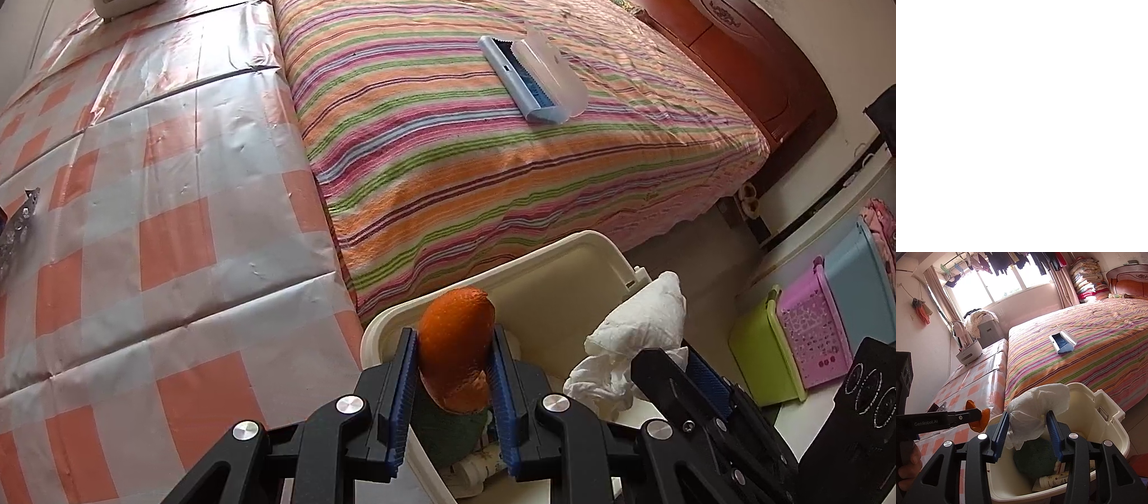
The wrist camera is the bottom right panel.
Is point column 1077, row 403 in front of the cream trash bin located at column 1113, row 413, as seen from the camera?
No

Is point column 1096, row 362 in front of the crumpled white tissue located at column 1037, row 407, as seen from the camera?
No

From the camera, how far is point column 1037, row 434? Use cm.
Approximately 11.9 cm

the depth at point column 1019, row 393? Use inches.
Approximately 12.1 in

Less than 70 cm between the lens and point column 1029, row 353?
Yes

